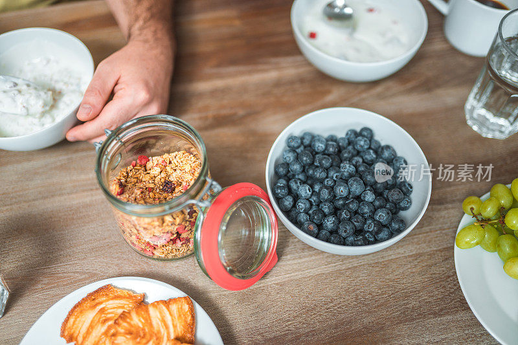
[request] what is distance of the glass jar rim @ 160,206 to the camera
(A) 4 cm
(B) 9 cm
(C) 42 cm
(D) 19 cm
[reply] (C)
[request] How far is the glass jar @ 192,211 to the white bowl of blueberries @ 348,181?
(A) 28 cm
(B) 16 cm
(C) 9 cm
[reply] (B)
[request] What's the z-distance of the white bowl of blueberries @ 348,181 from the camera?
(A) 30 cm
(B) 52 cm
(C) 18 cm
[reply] (B)
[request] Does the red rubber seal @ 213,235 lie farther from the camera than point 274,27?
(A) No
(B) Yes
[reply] (A)
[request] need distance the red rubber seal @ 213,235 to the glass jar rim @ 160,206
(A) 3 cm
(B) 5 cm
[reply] (B)
